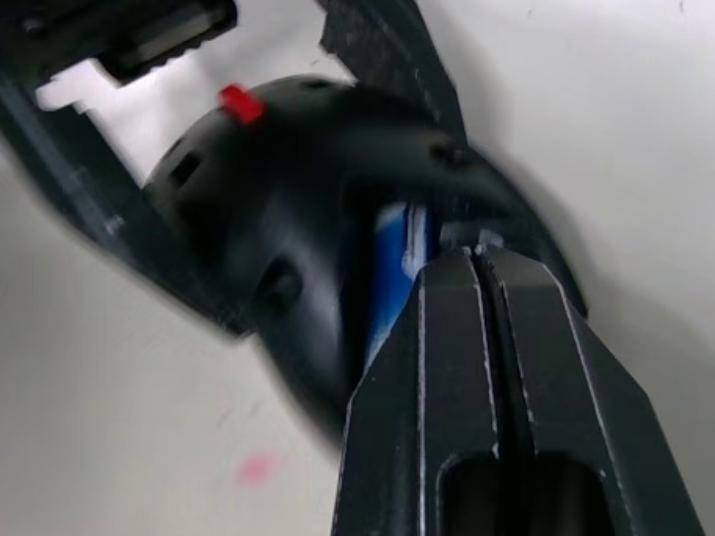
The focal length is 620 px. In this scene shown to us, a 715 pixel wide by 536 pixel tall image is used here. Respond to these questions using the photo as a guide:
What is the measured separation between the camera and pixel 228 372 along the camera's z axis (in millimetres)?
131

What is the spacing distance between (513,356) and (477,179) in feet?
0.214

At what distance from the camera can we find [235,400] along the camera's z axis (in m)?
0.128

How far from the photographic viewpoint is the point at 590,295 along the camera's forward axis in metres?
0.125

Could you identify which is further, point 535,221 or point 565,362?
point 535,221

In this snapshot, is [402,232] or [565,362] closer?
[565,362]

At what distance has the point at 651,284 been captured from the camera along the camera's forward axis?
4.83 inches

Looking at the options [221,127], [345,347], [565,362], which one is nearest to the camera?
[565,362]

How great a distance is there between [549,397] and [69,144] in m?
0.104

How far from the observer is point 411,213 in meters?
0.121

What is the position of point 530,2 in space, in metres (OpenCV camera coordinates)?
(0.055, -0.085, 0.184)

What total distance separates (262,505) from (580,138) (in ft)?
0.362

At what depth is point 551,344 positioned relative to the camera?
6.6cm

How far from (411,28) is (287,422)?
0.306 ft

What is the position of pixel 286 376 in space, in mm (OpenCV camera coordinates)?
(-14, 21, 120)

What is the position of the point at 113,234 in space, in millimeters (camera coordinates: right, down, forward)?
(-47, -7, 120)

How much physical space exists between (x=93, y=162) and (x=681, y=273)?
12.1cm

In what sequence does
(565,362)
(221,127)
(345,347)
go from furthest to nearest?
(221,127), (345,347), (565,362)

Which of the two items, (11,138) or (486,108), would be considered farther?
(486,108)

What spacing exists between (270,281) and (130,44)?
0.240ft

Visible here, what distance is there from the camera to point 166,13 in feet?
0.486

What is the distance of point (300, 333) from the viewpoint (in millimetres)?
118

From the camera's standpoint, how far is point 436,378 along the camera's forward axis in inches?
2.49
